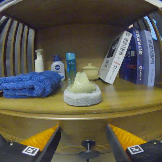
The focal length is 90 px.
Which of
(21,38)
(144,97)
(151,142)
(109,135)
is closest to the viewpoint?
(151,142)

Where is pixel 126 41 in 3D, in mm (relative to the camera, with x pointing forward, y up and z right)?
(291, 176, 165)

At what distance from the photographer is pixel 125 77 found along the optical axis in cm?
40.4

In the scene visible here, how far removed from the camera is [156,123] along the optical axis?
0.131m

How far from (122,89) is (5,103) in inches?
13.00

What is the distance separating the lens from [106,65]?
39.2 cm

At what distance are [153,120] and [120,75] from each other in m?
0.362

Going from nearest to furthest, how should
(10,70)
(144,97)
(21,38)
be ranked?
1. (144,97)
2. (10,70)
3. (21,38)

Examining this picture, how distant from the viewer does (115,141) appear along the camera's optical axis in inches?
3.21

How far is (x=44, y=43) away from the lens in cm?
46.4

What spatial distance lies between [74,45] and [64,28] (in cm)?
14.3

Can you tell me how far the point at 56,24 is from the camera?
0.429 m

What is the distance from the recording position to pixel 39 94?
0.201 metres

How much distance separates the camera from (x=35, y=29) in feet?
1.388

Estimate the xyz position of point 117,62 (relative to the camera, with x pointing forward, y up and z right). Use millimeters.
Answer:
(308, 79, 125)

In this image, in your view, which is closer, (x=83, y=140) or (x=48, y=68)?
(x=83, y=140)

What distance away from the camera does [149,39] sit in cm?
24.5

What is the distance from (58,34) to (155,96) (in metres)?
0.540

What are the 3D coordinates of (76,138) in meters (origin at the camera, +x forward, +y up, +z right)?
(0.132, -0.111, -0.009)

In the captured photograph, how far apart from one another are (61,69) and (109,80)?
8.90 inches

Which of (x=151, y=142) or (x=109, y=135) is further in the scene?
(x=109, y=135)

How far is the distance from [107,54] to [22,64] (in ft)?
1.348

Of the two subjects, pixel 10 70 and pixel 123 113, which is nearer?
pixel 123 113
